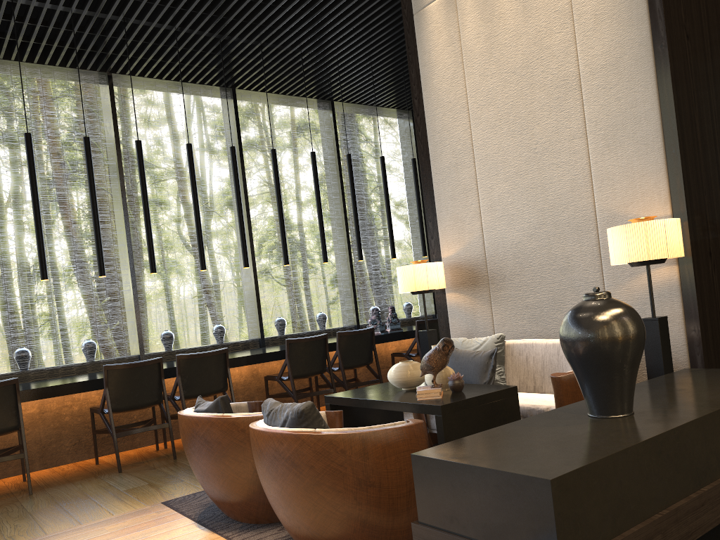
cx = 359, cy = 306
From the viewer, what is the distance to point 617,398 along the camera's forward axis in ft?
7.58

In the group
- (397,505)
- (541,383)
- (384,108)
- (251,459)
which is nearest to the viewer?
(397,505)

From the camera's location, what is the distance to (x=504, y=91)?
4.47 metres

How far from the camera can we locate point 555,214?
4226 millimetres

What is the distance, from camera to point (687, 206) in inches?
138

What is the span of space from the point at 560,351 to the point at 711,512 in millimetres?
1864

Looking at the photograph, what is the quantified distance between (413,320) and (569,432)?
7204 mm

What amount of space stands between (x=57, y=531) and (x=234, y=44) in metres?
5.12

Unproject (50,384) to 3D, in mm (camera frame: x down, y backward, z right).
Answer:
(642, -5168, -2566)

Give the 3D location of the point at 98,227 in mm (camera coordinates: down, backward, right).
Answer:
(-712, -5582, -2349)

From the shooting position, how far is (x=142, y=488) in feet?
13.7

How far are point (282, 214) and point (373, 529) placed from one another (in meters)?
4.79

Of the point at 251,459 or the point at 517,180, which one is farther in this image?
the point at 517,180

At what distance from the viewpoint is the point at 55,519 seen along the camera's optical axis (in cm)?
369

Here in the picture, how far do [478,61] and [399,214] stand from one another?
4751mm

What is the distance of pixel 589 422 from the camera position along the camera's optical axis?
2.29 m

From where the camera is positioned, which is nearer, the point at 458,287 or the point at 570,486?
the point at 570,486

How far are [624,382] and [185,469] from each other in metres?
3.35

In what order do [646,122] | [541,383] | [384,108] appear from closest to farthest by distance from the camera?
[646,122] → [541,383] → [384,108]

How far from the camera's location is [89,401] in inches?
214

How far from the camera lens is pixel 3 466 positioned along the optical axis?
501 centimetres

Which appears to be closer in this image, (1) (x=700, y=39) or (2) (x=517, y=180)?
(1) (x=700, y=39)

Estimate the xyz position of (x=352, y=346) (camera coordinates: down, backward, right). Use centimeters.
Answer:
(39, -619, -7)
